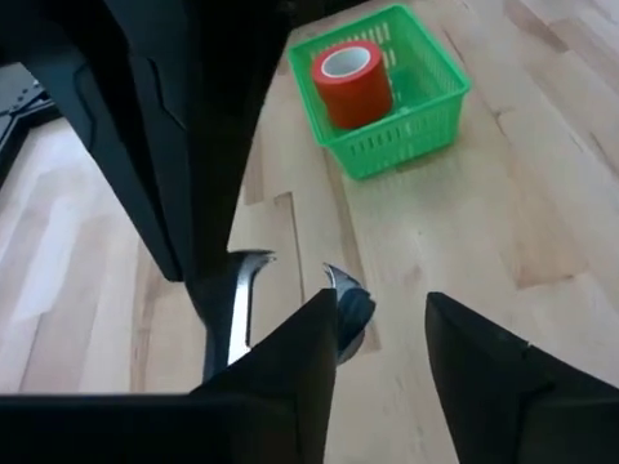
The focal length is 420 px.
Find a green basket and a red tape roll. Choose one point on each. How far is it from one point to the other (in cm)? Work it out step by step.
Green basket: pixel (415, 47), depth ≈ 38.5 cm
Red tape roll: pixel (350, 79), depth ≈ 35.7 cm
Gap across the image ≈ 7.4 cm
Depth gap = 38.5 - 35.7 = 2.8 cm
Total distance = sqrt(gap across the image^2 + depth gap^2) = sqrt(7.4^2 + 2.8^2) = 7.9 cm
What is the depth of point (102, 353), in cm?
34.8
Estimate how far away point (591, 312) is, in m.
0.260
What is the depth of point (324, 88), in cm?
36.7
